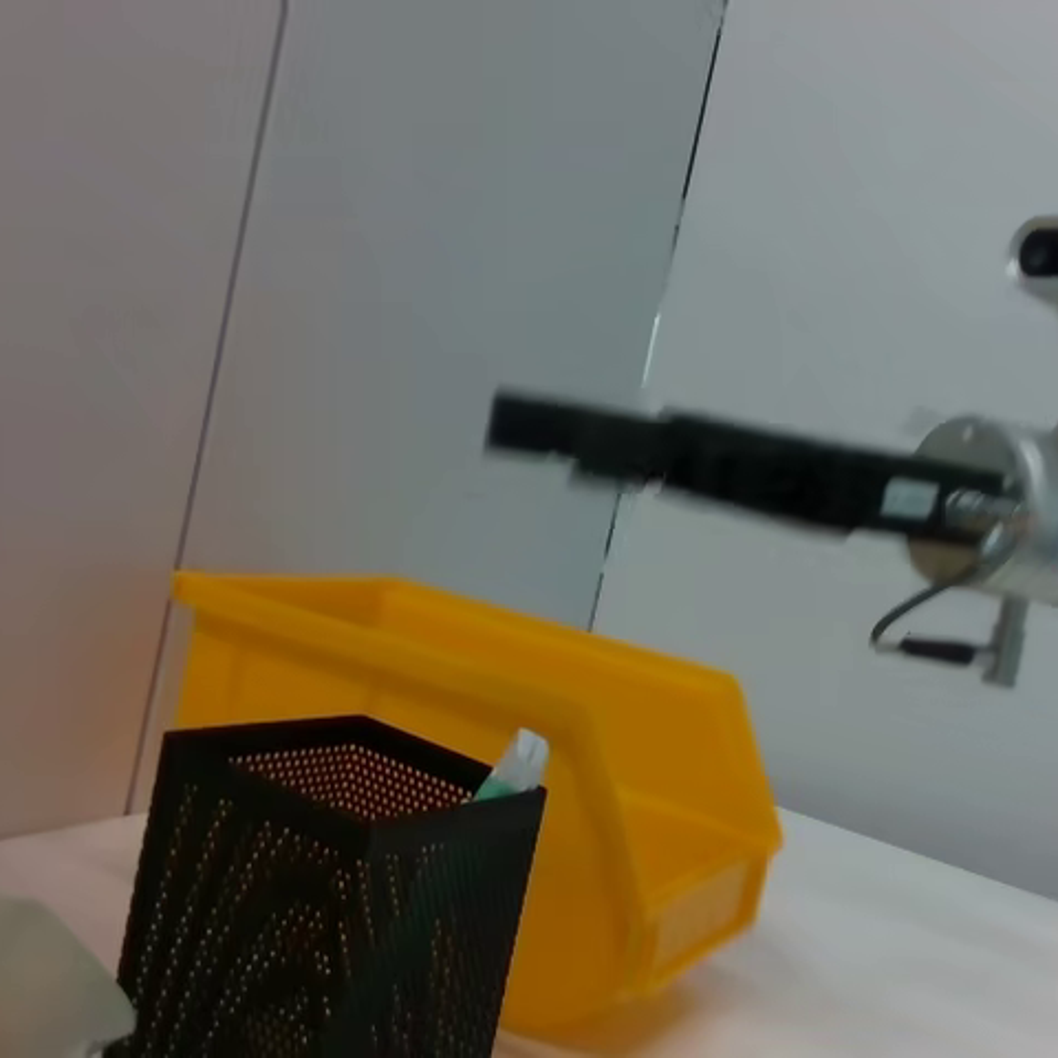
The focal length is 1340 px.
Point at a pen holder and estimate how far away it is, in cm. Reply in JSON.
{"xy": [327, 909], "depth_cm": 30.7}
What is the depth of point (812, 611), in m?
0.911
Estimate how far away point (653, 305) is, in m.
0.929
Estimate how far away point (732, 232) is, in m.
0.925
